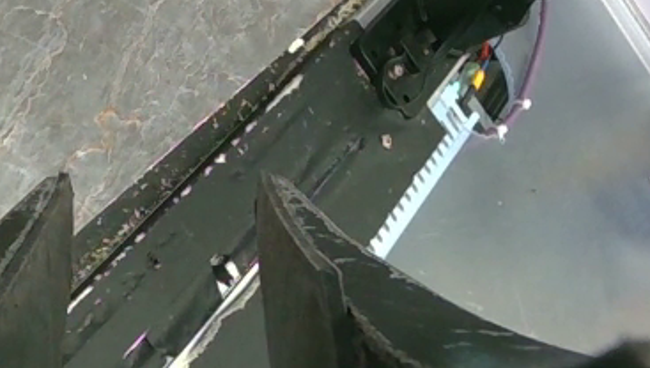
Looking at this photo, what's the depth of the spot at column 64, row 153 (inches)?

~15.2 in

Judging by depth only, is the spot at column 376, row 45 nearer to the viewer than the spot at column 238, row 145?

nope

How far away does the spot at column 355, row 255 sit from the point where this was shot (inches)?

~4.2 in

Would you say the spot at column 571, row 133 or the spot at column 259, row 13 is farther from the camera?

the spot at column 571, row 133

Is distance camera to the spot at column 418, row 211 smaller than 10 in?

nope

